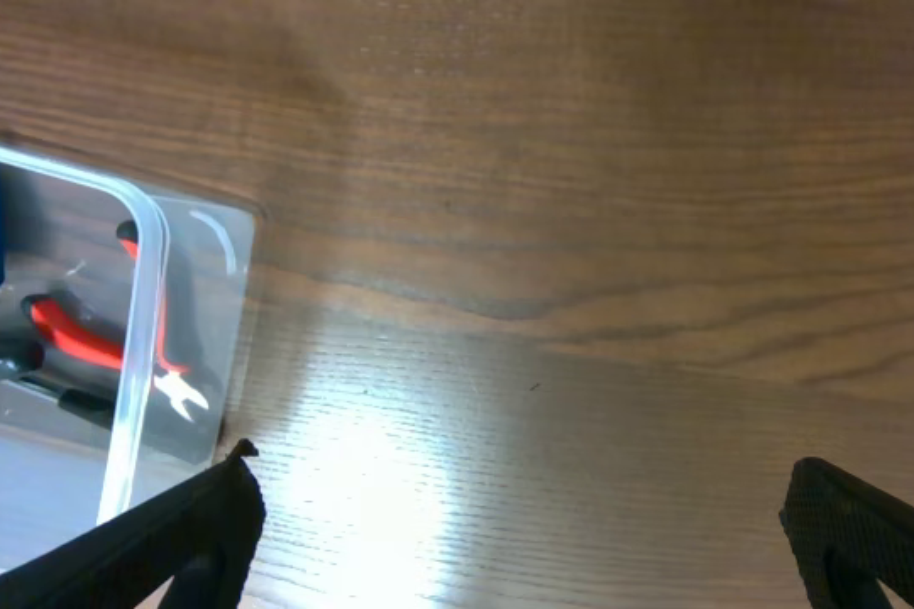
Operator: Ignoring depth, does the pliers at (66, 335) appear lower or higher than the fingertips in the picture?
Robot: In the picture, the pliers at (66, 335) appears higher than the fingertips.
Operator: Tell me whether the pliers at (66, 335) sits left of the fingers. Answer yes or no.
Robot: Yes.
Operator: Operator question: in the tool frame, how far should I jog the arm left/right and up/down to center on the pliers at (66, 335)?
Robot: Go 0.246 m left and 0.068 m down.
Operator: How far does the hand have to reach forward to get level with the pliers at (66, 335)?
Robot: Estimated 0.187 m.
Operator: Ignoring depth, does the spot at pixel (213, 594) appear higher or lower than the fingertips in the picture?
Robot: In the picture, the spot at pixel (213, 594) appears lower than the fingertips.
